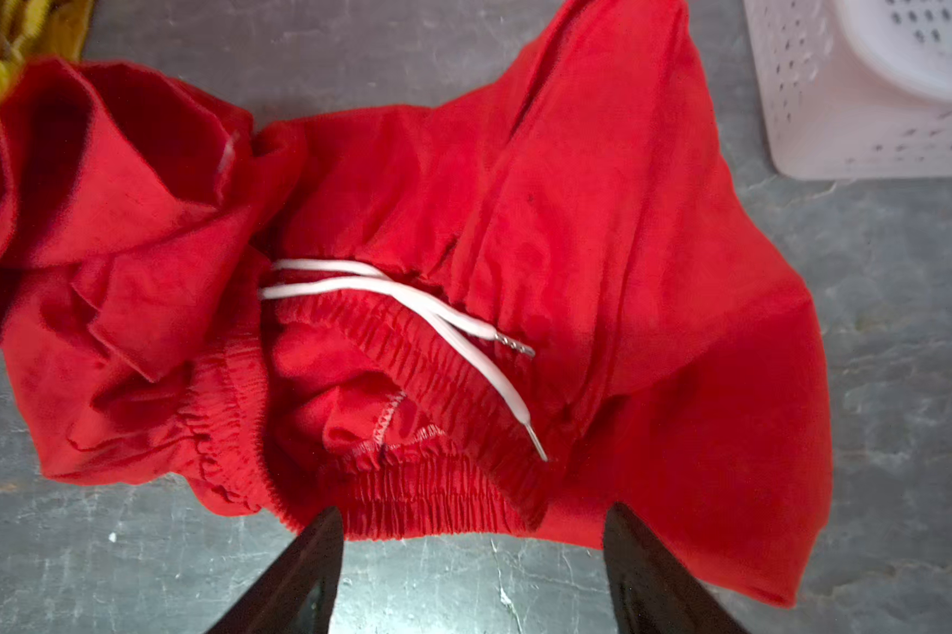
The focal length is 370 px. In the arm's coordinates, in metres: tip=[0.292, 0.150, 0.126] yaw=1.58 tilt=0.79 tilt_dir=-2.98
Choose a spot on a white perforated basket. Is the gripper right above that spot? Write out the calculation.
White perforated basket: at (876, 73)
Going straight down, the gripper lands at: (494, 486)
Error right in the picture ≈ 0.148 m
Error up in the picture ≈ 0.137 m
Picture right, in the arm's axes = (cos(yaw), sin(yaw)) = (cos(1.58), sin(1.58)) = (-0.009, 1.000)
Picture up, in the arm's axes = (-sin(yaw), cos(yaw)) = (-1.000, -0.009)
Move = error right × picture right + error up × picture up = 0.148 × (-0.009, 1.000) + 0.137 × (-1.000, -0.009) = (-0.138, 0.147) m
New position = tip + move = (0.292, 0.150) + (-0.138, 0.147) = (0.154, 0.297) m
Length of the move = √((-0.138)² + 0.147²) = 0.202 m
Lined up (within 0.02 m)? 0.202 ≥ 0.02, so no
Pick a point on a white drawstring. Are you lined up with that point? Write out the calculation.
White drawstring: at (367, 278)
Going straight down, the gripper lands at: (494, 486)
Error right in the picture ≈ -0.058 m
Error up in the picture ≈ 0.095 m
Picture right, in the arm's axes = (cos(yaw), sin(yaw)) = (cos(1.58), sin(1.58)) = (-0.009, 1.000)
Picture up, in the arm's axes = (-sin(yaw), cos(yaw)) = (-1.000, -0.009)
Move = error right × picture right + error up × picture up = -0.058 × (-0.009, 1.000) + 0.095 × (-1.000, -0.009) = (-0.094, -0.059) m
New position = tip + move = (0.292, 0.150) + (-0.094, -0.059) = (0.198, 0.091) m
Length of the move = √((-0.094)² + (-0.059)²) = 0.111 m
Lined up (within 0.02 m)? 0.111 ≥ 0.02, so no
